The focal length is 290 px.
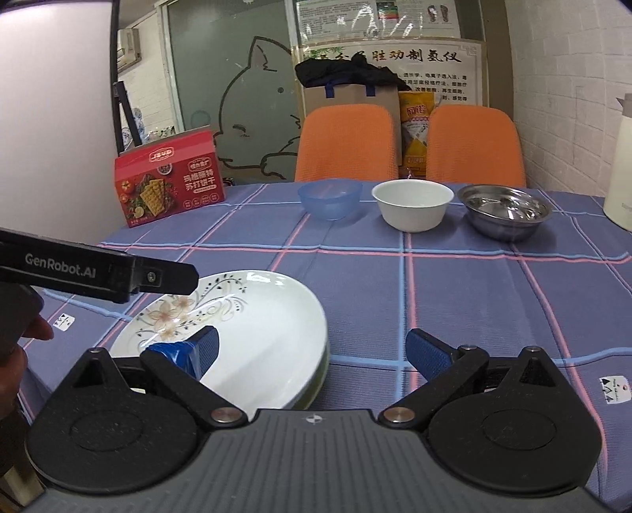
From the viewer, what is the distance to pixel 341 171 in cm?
99.7

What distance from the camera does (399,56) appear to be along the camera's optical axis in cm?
112.5

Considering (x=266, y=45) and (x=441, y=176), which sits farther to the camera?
(x=266, y=45)

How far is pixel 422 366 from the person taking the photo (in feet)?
0.362

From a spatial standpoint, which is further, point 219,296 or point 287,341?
point 219,296

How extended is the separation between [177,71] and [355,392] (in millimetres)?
2001

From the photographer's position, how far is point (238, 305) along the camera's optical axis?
26.5 centimetres

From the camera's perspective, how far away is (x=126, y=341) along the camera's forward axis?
20.7cm

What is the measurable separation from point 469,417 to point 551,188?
3.821 feet

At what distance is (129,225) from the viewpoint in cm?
54.4

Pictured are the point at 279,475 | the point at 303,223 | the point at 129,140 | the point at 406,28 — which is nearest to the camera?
the point at 279,475

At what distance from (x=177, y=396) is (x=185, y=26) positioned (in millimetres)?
2038

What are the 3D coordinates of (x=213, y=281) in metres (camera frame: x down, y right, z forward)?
(0.024, -0.099, 0.275)

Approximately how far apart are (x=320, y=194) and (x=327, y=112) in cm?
62.6

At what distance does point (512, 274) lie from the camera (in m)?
0.279

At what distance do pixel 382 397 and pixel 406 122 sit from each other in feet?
4.209

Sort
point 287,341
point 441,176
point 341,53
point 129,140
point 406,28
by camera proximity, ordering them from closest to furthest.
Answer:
point 287,341
point 129,140
point 441,176
point 406,28
point 341,53

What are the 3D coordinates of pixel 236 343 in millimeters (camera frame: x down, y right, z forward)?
(73, -67, 235)

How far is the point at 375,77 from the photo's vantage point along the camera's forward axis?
1.058 metres

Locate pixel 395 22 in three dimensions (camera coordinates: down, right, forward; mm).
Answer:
(-1110, 373, 1031)

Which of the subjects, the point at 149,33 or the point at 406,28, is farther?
the point at 149,33

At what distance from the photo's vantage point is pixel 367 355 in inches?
8.84

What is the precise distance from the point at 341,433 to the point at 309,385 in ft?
0.406
